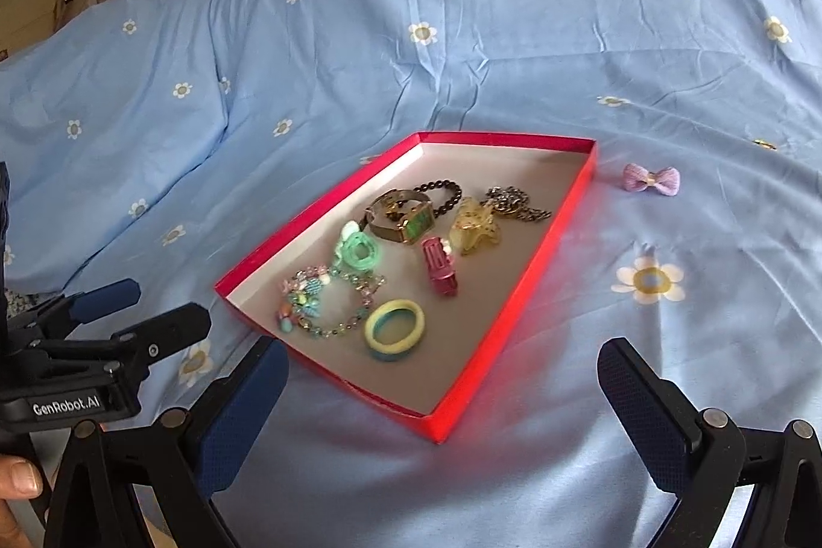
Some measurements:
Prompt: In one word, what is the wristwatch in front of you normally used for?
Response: Timekeeping

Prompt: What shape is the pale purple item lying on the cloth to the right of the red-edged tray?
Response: It is shaped like a bow.

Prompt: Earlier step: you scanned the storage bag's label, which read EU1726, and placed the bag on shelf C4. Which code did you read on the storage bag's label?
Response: EU1726

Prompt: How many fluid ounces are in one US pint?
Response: There are 16 US fluid ounces in one US pint.

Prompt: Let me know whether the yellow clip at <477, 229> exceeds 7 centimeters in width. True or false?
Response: False.

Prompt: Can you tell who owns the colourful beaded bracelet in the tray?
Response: No, I can't tell from the photo who owns the bracelet.

